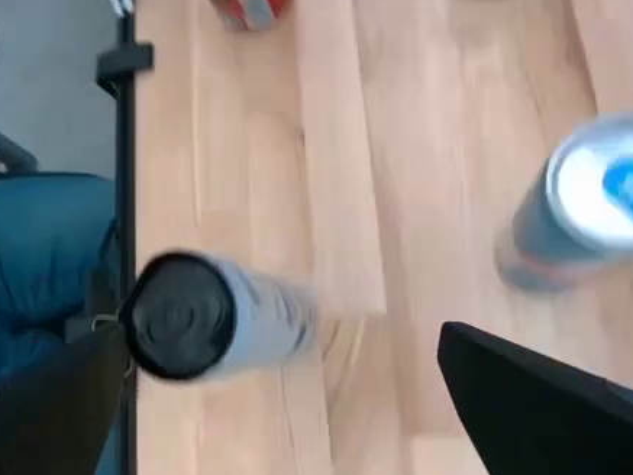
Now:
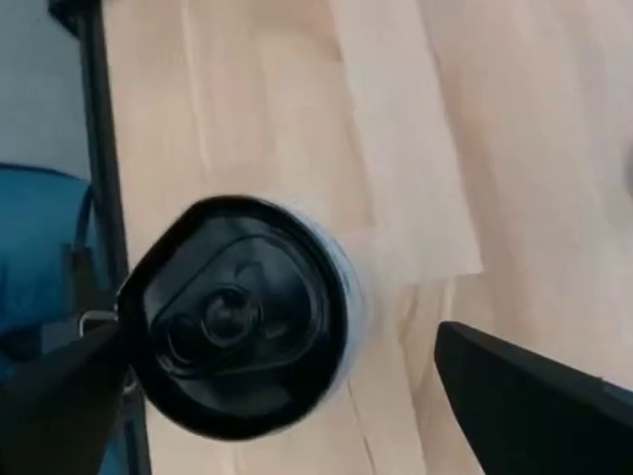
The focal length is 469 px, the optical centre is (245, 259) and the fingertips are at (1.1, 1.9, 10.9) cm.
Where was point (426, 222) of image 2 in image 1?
[350, 272]
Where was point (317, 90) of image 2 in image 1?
[284, 164]
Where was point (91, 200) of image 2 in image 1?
[113, 231]
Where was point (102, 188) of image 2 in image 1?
[121, 222]
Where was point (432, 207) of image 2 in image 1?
[355, 261]
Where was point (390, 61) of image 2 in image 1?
[338, 148]
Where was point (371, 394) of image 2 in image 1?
[297, 392]
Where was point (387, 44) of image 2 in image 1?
[338, 134]
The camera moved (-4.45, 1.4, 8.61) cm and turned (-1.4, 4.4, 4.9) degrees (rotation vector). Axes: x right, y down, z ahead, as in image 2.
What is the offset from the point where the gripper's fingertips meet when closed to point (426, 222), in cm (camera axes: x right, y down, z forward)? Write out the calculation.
In image 1: (350, 272)
Lens distortion: small
Corrected for the turn = (350, 272) rotated by (1.4, -4.4, -4.9) degrees = (313, 253)
Parallax in x = 313 - 426 = -113 px
Pixels from centre = 313 - 245 = 68 px
Depth = (focal length * move right - pixels from centre * move ahead) / parallax = (469 * (-4.45) - 68 * 8.61) / (-113) = (-2087.05 - 585.48) / (-113) = -2672.53 / (-113) = 23.7 cm
Right of the camera = (x - centre x) * depth / focal length = (426 - 245) * 23.7 / 469 = 9.1 cm
Down from the camera = (y - centre y) * depth / focal length = (222 - 259) * 23.7 / 469 = -1.9 cm
Offset = (right, down, depth) - fingertips = (9.1, -1.9, 23.7) - (1.1, 1.9, 10.9) = (8.0, -3.8, 12.8) cm
Would the fingertips close on that exact spot? no
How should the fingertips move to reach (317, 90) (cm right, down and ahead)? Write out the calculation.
In image 1: (284, 164)
Lens distortion: small
Corrected for the turn = (284, 164) rotated by (1.4, -4.4, -4.9) degrees = (239, 151)
Parallax in x = 239 - 317 = -78 px
Pixels from centre = 239 - 245 = -6 px
Depth = (focal length * move right - pixels from centre * move ahead) / parallax = (469 * (-4.45) - (-6) * 8.61) / (-78) = (-2087.05 - (-51.66)) / (-78) = -2035.39 / (-78) = 26.1 cm
Right of the camera = (x - centre x) * depth / focal length = (317 - 245) * 26.1 / 469 = 4.0 cm
Down from the camera = (y - centre y) * depth / focal length = (90 - 259) * 26.1 / 469 = -9.4 cm
Offset = (right, down, depth) - fingertips = (4.0, -9.4, 26.1) - (1.1, 1.9, 10.9) = (2.9, -11.3, 15.2) cm
Would the fingertips close on that exact spot? no
